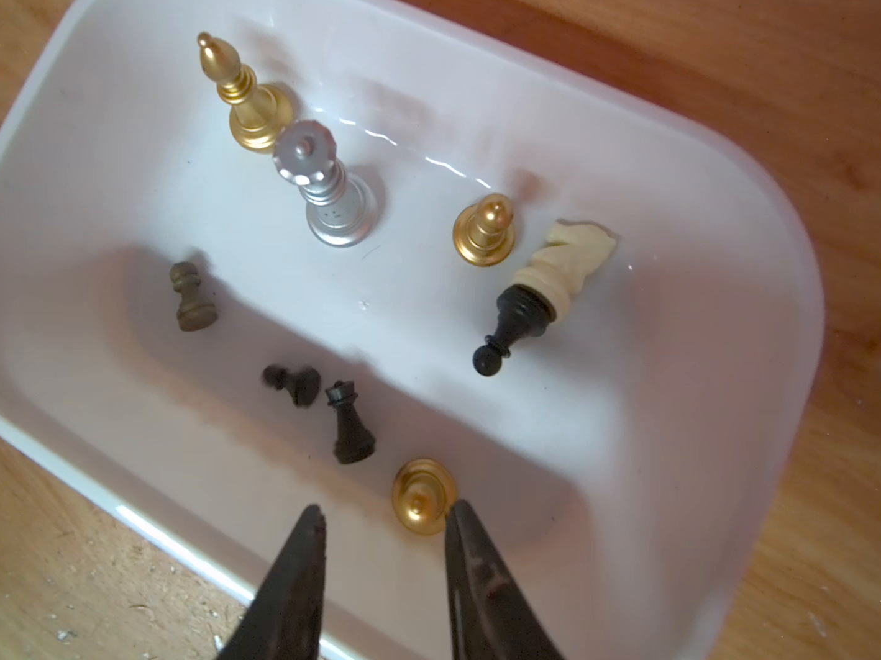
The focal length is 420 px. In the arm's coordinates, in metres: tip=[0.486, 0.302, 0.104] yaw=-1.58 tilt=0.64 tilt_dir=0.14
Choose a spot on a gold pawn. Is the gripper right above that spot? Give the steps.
Gold pawn: pixel (421, 497)
Spot straight below the gripper: (411, 452)
Error right in the picture ≈ 0.004 m
Error up in the picture ≈ -0.013 m
Picture right, in the arm's axes = (cos(yaw), sin(yaw)) = (cos(-1.58), sin(-1.58)) = (-0.009, -1.000)
Picture up, in the arm's axes = (-sin(yaw), cos(yaw)) = (1.000, -0.009)
Move = error right × picture right + error up × picture up = 0.004 × (-0.009, -1.000) + (-0.013) × (1.000, -0.009) = (-0.013, -0.004) m
Goal = tip + move = (0.486, 0.302) + (-0.013, -0.004) = (0.473, 0.298) m
Distance to move = √((-0.013)² + (-0.004)²) = 0.014 m
Lined up (within 0.02 m)? 0.014 < 0.02, so yes
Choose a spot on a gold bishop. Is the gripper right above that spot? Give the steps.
Gold bishop: pixel (244, 100)
Spot straight below the gripper: (411, 452)
Error right in the picture ≈ -0.066 m
Error up in the picture ≈ 0.131 m
Picture right, in the arm's axes = (cos(yaw), sin(yaw)) = (cos(-1.58), sin(-1.58)) = (-0.009, -1.000)
Picture up, in the arm's axes = (-sin(yaw), cos(yaw)) = (1.000, -0.009)
Move = error right × picture right + error up × picture up = -0.066 × (-0.009, -1.000) + 0.131 × (1.000, -0.009) = (0.132, 0.065) m
Goal = tip + move = (0.486, 0.302) + (0.132, 0.065) = (0.618, 0.367) m
Distance to move = √(0.132² + 0.065²) = 0.147 m
Lined up (within 0.02 m)? 0.147 ≥ 0.02, so no
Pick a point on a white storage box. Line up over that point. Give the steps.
White storage box: pixel (17, 196)
Spot straight below the gripper: (411, 452)
Error right in the picture ≈ -0.137 m
Error up in the picture ≈ 0.087 m
Picture right, in the arm's axes = (cos(yaw), sin(yaw)) = (cos(-1.58), sin(-1.58)) = (-0.009, -1.000)
Picture up, in the arm's axes = (-sin(yaw), cos(yaw)) = (1.000, -0.009)
Move = error right × picture right + error up × picture up = -0.137 × (-0.009, -1.000) + 0.087 × (1.000, -0.009) = (0.088, 0.136) m
Goal = tip + move = (0.486, 0.302) + (0.088, 0.136) = (0.574, 0.438) m
Distance to move = √(0.088² + 0.136²) = 0.162 m
Already lined up (within 0.02 m)? 0.162 ≥ 0.02, so no
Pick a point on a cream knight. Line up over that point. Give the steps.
Cream knight: pixel (561, 274)
Spot straight below the gripper: (411, 452)
Error right in the picture ≈ 0.058 m
Error up in the picture ≈ 0.067 m
Picture right, in the arm's axes = (cos(yaw), sin(yaw)) = (cos(-1.58), sin(-1.58)) = (-0.009, -1.000)
Picture up, in the arm's axes = (-sin(yaw), cos(yaw)) = (1.000, -0.009)
Move = error right × picture right + error up × picture up = 0.058 × (-0.009, -1.000) + 0.067 × (1.000, -0.009) = (0.066, -0.059) m
Goal = tip + move = (0.486, 0.302) + (0.066, -0.059) = (0.552, 0.243) m
Distance to move = √(0.066² + (-0.059)²) = 0.089 m
Already lined up (within 0.02 m)? 0.089 ≥ 0.02, so no
